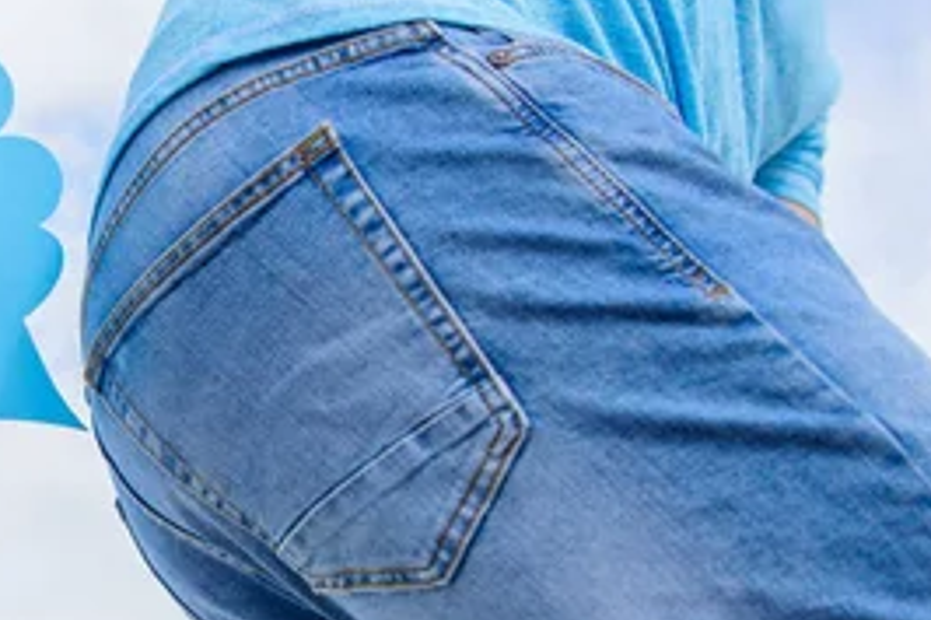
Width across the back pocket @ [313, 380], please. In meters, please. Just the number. 0.150
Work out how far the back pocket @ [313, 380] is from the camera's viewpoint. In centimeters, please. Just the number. 111.3
